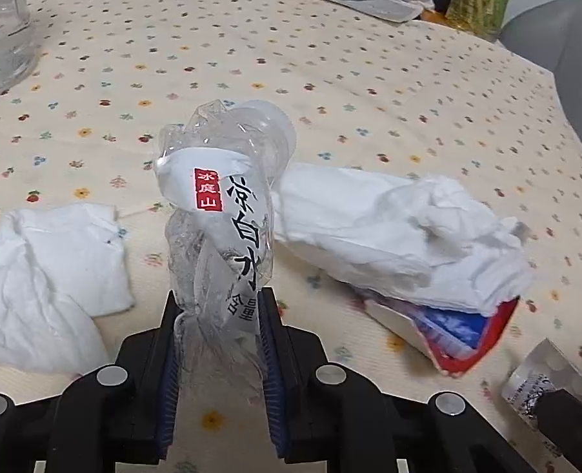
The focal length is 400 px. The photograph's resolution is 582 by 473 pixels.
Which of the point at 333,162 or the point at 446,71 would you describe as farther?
the point at 446,71

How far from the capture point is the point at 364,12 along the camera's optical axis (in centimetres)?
42.1

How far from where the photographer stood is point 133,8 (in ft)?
1.108

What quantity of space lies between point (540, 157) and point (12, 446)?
1.227ft

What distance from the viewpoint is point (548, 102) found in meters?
0.392

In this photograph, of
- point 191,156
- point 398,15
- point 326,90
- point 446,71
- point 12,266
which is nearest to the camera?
point 191,156

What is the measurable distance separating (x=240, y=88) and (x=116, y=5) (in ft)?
0.722

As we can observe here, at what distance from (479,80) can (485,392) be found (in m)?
0.329

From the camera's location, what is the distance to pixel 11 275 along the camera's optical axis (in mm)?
118

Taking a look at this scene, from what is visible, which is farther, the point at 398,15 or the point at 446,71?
the point at 398,15

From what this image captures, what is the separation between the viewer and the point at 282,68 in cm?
28.7

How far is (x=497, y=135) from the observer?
29.6cm

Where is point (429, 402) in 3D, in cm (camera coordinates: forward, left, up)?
(7.6, -3.0, -3.5)

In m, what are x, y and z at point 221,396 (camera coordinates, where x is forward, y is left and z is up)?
(0.131, 0.022, -0.057)

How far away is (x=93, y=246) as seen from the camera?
15.0 cm

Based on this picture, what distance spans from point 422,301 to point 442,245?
0.021 m

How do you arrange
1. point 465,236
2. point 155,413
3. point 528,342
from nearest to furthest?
point 155,413 → point 465,236 → point 528,342

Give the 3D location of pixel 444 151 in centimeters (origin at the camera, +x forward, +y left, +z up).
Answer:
(25.8, -10.9, 5.6)

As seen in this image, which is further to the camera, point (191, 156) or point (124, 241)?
point (124, 241)

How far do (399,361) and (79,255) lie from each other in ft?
0.447

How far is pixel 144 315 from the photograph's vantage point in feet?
0.472

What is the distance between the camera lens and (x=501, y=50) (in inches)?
17.37

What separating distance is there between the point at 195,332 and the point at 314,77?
0.235 m
